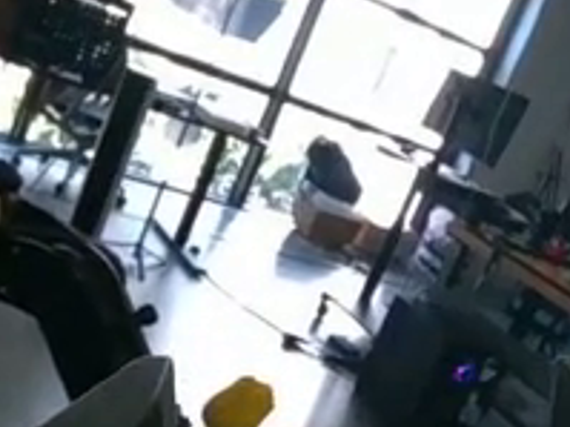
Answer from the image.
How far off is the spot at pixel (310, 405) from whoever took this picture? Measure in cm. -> about 377.7 cm
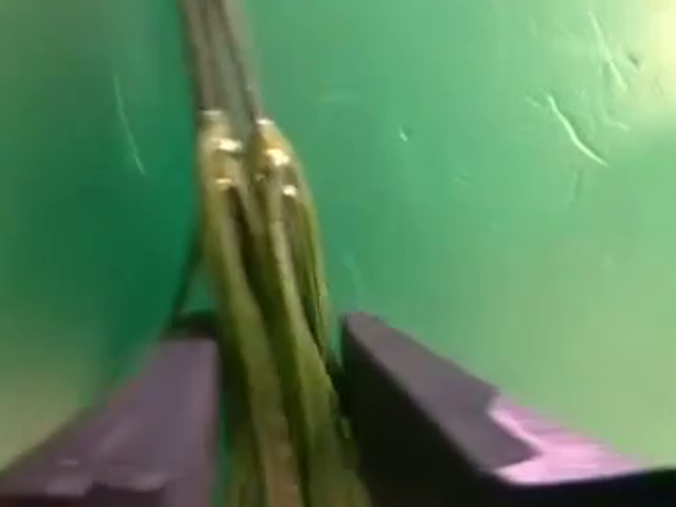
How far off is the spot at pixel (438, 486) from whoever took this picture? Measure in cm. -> about 7.4 cm
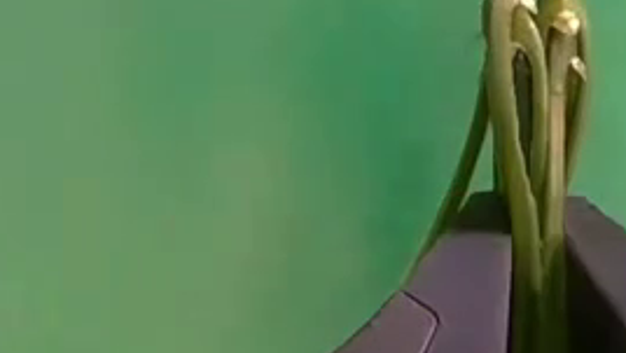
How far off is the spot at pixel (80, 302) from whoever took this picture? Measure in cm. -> about 20.7 cm
